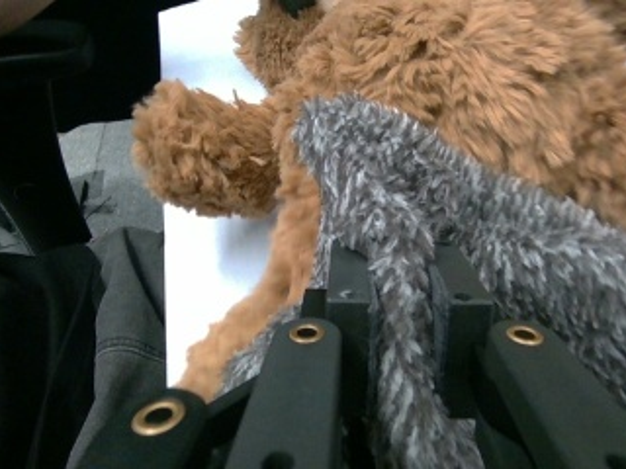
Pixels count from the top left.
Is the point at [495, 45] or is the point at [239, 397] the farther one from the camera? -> The point at [495, 45].
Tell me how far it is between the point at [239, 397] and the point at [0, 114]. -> Approximately 44.8cm.
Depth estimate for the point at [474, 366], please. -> Approximately 7.0cm.
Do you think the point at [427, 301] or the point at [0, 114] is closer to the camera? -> The point at [427, 301].
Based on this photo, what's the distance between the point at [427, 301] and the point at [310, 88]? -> Approximately 11.4cm.
